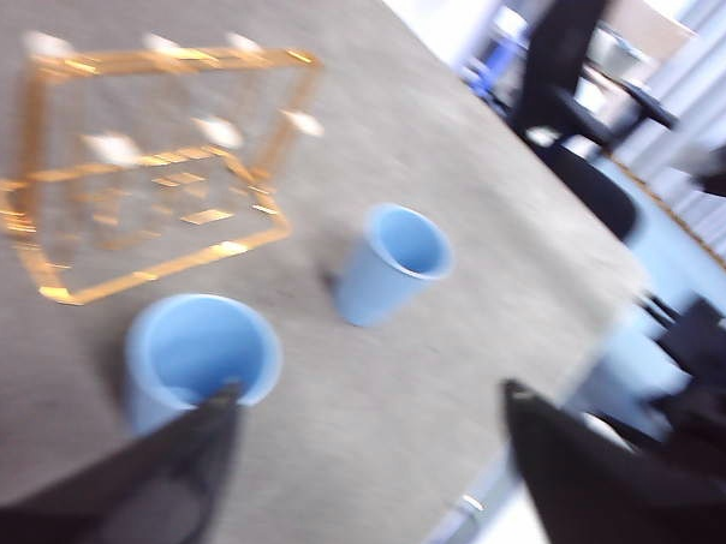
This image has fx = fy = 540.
How far across, left or right, is the pale blue ribbed plastic cup near (x=192, y=342) from the jaws? A rough figure will do. Answer: 127 millimeters left
How much more forward travel do the fingers need to be level with the pale blue ribbed plastic cup near (x=192, y=342)? A rough figure will do. Answer: 235 millimeters
